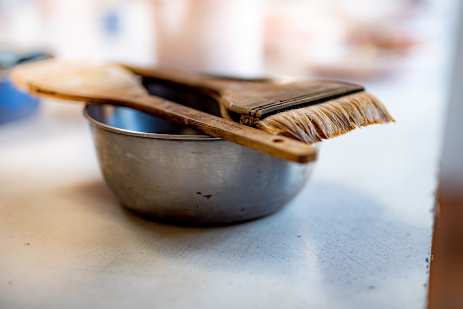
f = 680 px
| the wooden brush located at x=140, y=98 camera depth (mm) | 487 |
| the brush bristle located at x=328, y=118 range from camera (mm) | 433 |
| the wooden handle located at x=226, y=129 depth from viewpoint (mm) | 408 |
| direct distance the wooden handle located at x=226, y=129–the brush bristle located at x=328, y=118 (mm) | 69 |
